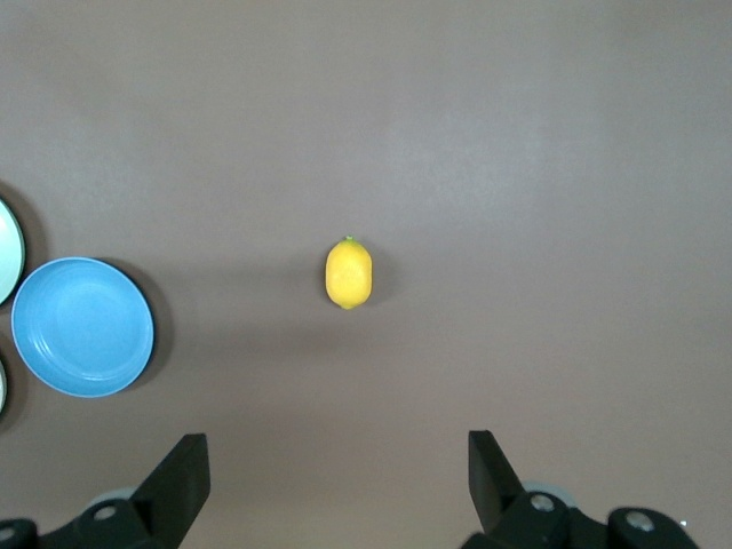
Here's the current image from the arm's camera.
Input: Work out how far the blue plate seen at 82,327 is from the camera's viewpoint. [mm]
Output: About 619 mm
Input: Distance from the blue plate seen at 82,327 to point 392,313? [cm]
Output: About 43.7 cm
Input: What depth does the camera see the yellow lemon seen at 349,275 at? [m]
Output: About 0.543 m
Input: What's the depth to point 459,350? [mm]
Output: About 612 mm
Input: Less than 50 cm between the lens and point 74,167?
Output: No
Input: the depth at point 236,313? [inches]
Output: About 24.3 in
